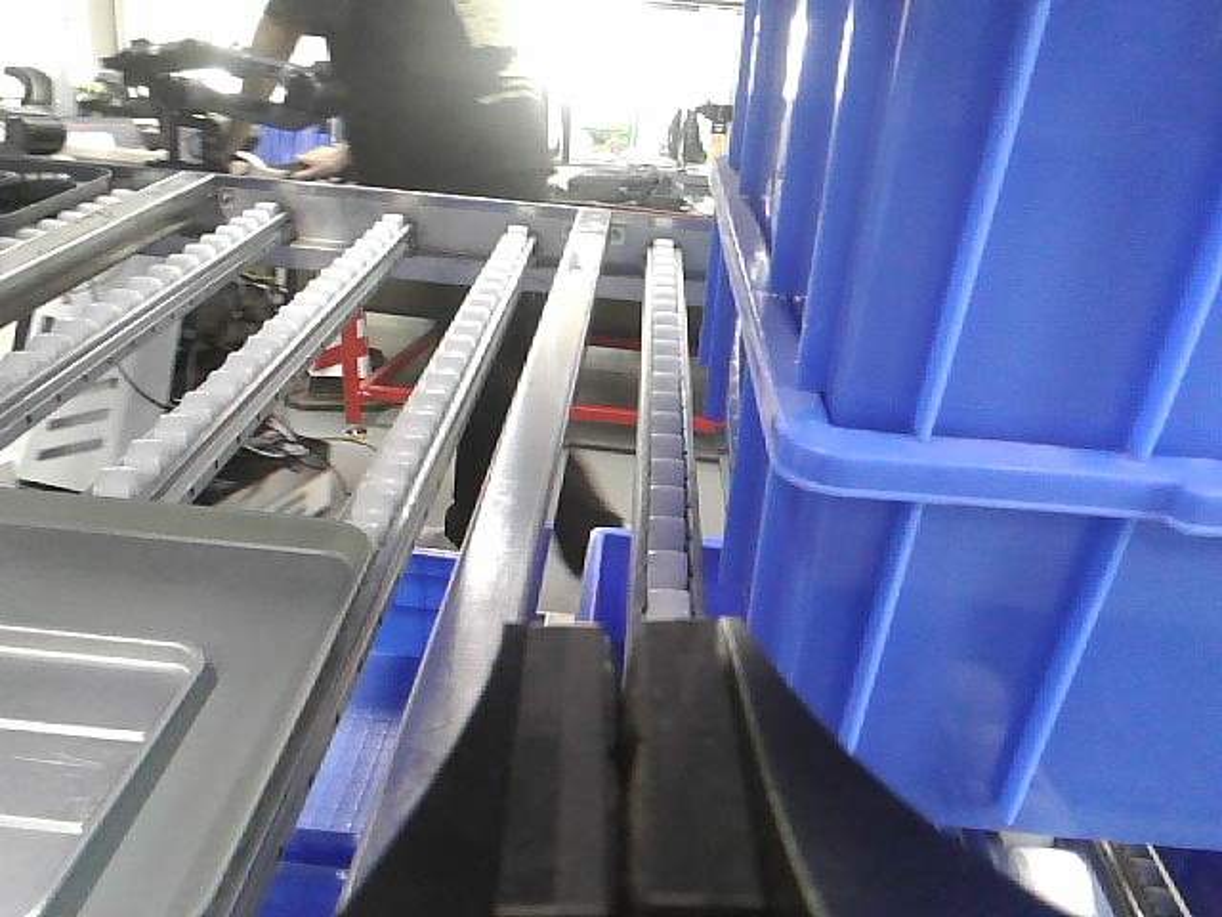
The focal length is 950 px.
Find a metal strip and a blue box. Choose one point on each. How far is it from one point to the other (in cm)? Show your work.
Metal strip: pixel (493, 583), depth ≈ 46.0 cm
Blue box: pixel (969, 325), depth ≈ 26.9 cm
Difference in the image plane ≈ 19.0 cm
Depth difference = 46.0 − 26.9 = 19.1 cm
Straight-line distance = √(difference in the image plane² + depth difference²) = √(19.0² + 19.1²) = 26.9 cm
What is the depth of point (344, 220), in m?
1.061
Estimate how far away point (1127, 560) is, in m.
0.292
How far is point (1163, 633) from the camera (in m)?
0.310
